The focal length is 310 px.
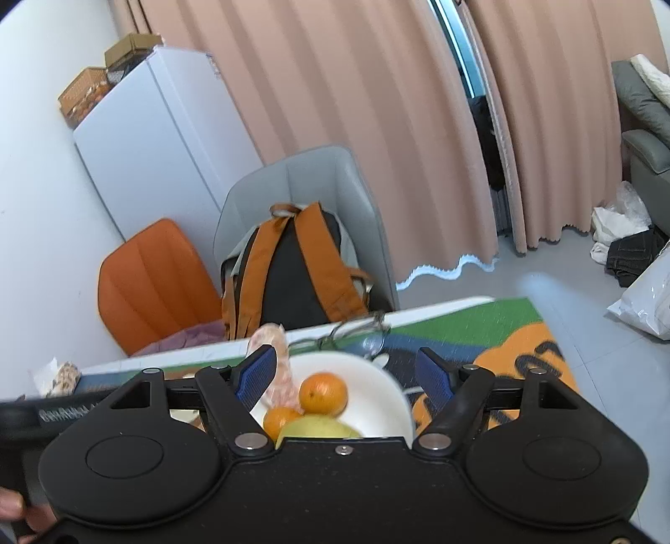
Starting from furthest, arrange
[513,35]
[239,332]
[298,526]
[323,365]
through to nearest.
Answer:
[513,35]
[239,332]
[323,365]
[298,526]

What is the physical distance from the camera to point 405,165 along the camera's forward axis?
1.298 m

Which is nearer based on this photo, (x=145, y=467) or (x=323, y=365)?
(x=145, y=467)

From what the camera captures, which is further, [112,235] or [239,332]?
[112,235]

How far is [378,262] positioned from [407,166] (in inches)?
33.13

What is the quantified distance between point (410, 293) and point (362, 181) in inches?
40.05

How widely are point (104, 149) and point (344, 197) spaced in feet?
3.215

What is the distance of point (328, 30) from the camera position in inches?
39.12

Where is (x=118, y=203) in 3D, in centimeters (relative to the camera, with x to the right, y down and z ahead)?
(-88.3, -28.3, 96.4)

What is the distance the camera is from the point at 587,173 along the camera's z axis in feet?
3.820

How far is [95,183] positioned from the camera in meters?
0.916

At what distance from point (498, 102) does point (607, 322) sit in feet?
3.318

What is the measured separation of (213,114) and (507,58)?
121.3 centimetres

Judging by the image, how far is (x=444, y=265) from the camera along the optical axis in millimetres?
1524

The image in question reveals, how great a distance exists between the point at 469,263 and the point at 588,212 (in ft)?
2.516

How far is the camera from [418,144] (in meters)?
1.222

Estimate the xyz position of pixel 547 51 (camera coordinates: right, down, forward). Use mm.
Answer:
(896, -991, 880)

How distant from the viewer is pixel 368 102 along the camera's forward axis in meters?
1.168

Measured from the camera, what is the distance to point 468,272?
4.992ft

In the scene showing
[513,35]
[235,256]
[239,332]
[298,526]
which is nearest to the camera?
[298,526]

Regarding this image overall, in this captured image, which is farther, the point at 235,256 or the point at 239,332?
the point at 235,256

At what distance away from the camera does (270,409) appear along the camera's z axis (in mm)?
258

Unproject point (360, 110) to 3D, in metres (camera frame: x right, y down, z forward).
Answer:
(0.071, -0.701, 1.188)
